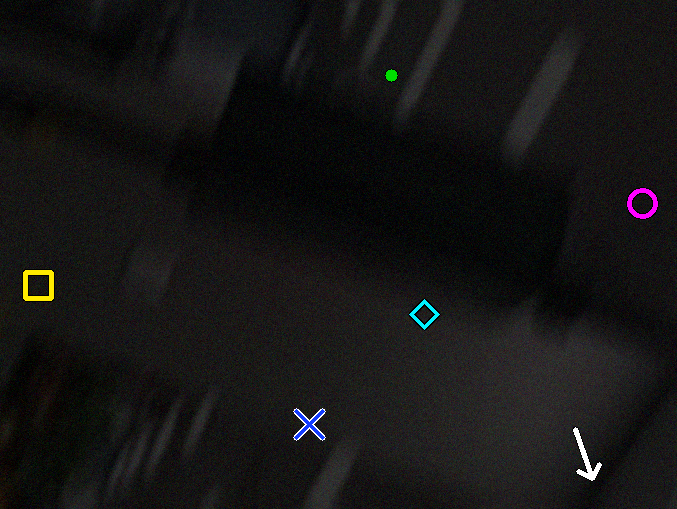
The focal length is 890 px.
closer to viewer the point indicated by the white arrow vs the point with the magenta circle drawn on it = point indicated by the white arrow
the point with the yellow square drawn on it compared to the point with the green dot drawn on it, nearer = point with the yellow square drawn on it
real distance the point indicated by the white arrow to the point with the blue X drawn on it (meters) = 0.8
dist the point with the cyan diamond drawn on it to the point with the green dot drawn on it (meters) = 4.5
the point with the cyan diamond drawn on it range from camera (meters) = 2.5
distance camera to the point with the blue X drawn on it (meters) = 2.6
